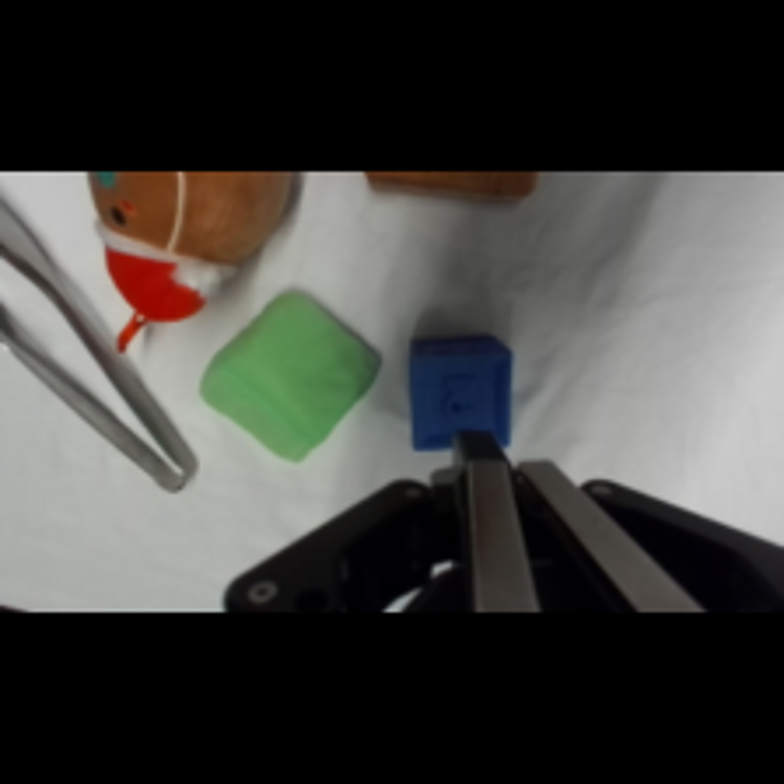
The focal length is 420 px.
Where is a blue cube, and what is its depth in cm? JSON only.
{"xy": [460, 386], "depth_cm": 23.5}
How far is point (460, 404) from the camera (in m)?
0.238
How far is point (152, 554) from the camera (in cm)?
33.8
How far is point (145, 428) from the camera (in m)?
0.285
